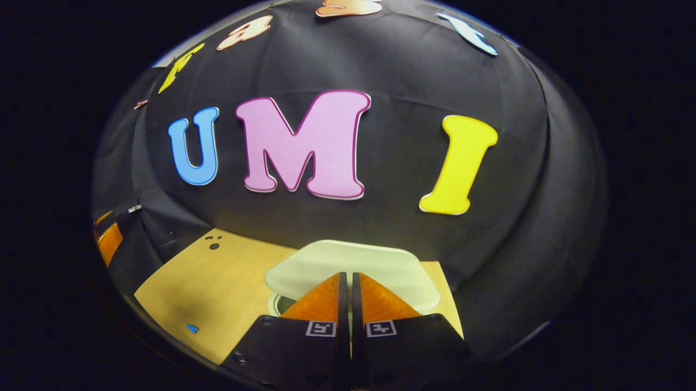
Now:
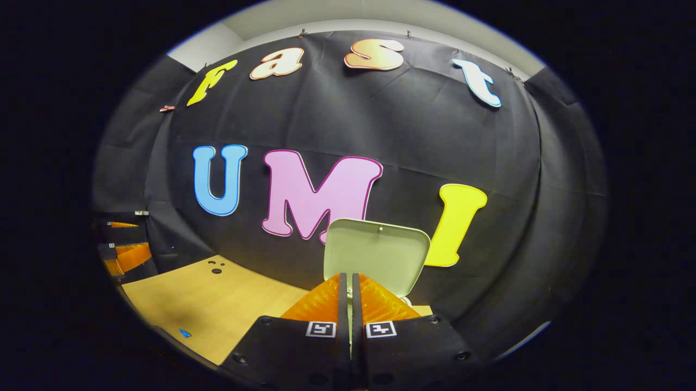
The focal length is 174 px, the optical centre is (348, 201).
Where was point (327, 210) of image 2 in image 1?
[311, 153]
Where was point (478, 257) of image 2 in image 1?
[491, 204]
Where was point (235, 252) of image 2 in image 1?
[228, 220]
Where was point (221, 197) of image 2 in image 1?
[200, 165]
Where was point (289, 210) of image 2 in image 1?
[269, 160]
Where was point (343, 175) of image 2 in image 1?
[325, 111]
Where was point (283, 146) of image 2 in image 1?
[254, 96]
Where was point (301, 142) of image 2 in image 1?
[274, 87]
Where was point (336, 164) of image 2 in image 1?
[315, 100]
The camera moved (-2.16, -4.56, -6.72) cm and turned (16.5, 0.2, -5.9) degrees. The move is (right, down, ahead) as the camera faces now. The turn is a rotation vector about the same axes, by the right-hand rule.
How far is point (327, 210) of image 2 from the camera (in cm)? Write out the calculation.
Same point in image 1: (311, 153)
Lens distortion: too large to triangulate
Estimated depth ≈ 47.3 cm
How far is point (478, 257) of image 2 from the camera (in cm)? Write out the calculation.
Same point in image 1: (491, 204)
Lens distortion: too large to triangulate
Estimated depth ≈ 44.0 cm
